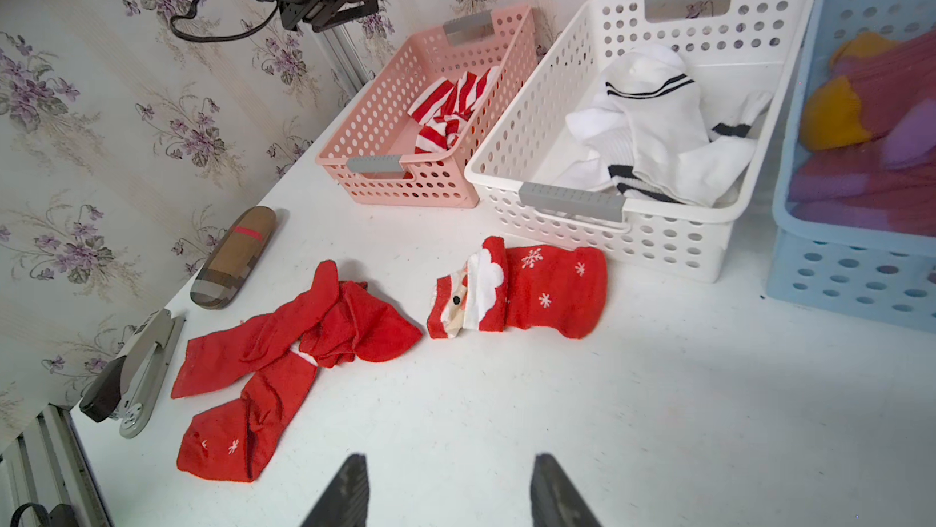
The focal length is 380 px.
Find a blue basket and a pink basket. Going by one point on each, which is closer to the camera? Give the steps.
Blue basket: at (852, 271), depth ≈ 21.2 cm
Pink basket: at (368, 159), depth ≈ 43.1 cm
Depths: 21.2 < 43.1
Answer: blue basket
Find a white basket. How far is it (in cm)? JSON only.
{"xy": [738, 47], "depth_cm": 39.9}
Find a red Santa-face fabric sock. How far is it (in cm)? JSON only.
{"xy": [212, 456], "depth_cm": 36.4}
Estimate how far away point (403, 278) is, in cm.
42.2
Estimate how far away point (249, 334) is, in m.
0.452
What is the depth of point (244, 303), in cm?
51.3
